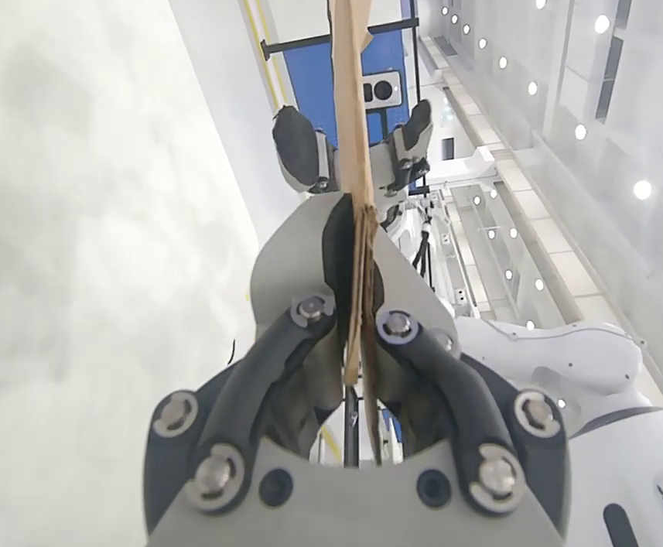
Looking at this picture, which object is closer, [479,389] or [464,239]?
[479,389]

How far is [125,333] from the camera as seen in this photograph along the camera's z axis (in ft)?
1.17

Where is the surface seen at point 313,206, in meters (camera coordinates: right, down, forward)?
(-0.006, -0.022, 0.120)

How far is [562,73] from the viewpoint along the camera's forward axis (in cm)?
449.0

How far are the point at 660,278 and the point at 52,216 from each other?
5.02 m

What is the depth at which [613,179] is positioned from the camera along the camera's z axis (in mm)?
4057

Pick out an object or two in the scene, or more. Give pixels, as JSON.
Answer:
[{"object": "carton", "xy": [356, 107]}]

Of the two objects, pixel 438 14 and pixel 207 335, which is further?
pixel 438 14

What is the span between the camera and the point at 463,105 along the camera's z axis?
251.49 inches

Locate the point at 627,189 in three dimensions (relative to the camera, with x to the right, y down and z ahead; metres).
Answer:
(3.449, -0.946, 3.897)

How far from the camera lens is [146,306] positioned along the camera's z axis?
387mm

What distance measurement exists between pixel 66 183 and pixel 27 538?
245mm

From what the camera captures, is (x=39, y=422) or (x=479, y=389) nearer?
(x=479, y=389)

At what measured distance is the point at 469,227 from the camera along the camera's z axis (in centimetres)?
629.5

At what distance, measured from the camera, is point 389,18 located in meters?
2.49

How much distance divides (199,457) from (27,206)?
0.28 m

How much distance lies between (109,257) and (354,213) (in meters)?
0.30

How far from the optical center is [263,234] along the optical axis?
2.42 m
